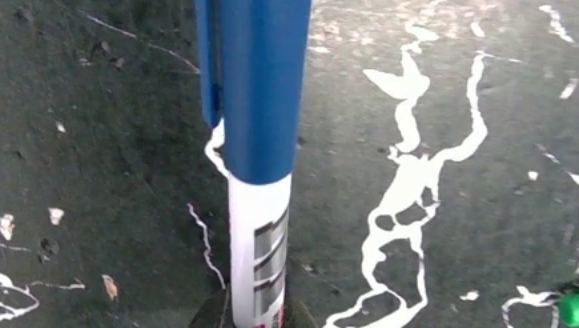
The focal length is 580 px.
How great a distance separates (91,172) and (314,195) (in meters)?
0.051

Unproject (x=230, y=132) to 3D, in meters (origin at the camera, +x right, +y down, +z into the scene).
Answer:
(-0.008, -0.004, 0.082)

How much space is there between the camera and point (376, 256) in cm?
14.8

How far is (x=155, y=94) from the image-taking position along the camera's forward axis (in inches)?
4.66

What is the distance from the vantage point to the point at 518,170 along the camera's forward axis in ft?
0.460

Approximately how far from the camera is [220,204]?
134mm

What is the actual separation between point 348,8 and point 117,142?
0.178ft

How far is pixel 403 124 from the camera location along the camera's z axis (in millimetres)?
130

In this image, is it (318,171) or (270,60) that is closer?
(270,60)

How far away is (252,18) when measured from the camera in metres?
0.069

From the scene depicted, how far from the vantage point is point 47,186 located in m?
0.125

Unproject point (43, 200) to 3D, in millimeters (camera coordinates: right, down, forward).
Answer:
(-55, 8, 127)

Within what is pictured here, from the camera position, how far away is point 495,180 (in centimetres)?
14.1

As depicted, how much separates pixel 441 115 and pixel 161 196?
65 millimetres

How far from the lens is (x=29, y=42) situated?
11.0 centimetres

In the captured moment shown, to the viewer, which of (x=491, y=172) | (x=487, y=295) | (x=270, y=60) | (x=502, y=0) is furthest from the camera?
(x=487, y=295)

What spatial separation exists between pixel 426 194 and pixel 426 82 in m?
0.029

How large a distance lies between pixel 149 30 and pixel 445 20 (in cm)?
5.8

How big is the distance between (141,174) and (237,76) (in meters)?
0.060

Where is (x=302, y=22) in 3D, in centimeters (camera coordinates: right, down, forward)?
(0.1, -1.7, 7.1)

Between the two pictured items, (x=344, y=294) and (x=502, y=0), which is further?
(x=344, y=294)

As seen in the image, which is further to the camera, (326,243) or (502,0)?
(326,243)

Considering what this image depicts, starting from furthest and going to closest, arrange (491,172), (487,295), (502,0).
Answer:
(487,295) → (491,172) → (502,0)
